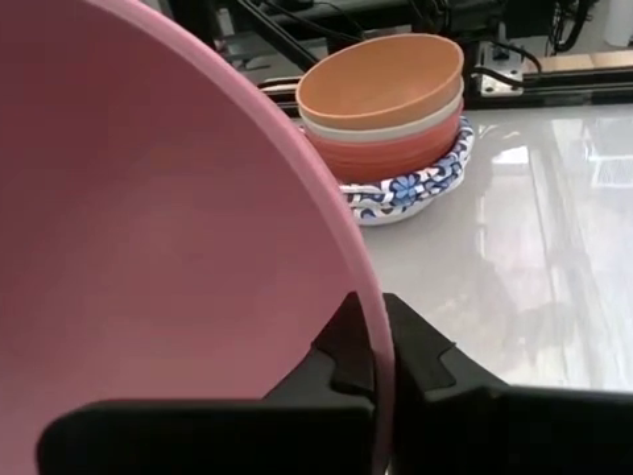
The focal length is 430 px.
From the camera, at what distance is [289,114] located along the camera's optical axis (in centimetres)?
64.1

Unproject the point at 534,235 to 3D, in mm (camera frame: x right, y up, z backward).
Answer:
(200, 2, -384)

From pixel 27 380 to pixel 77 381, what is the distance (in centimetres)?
1.7

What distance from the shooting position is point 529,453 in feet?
0.116

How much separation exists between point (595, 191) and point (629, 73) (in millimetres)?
225

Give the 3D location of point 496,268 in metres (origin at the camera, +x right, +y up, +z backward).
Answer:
(0.157, -0.027, -0.368)

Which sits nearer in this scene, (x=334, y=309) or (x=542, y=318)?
(x=334, y=309)

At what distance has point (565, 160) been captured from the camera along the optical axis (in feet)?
1.460

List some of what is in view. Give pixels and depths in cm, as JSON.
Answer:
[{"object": "orange bowl", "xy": [379, 77], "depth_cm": 43.2}]

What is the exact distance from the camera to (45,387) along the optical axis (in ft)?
0.472

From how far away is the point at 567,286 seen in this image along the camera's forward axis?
34.1 cm

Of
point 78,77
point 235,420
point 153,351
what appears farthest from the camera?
point 153,351

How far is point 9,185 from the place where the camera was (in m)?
0.129

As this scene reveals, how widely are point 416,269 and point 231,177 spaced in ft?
0.971

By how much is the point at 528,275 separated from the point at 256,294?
11.98 inches

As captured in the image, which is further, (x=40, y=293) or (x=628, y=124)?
(x=628, y=124)

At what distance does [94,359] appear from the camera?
143 mm

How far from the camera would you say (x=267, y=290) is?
0.407 feet
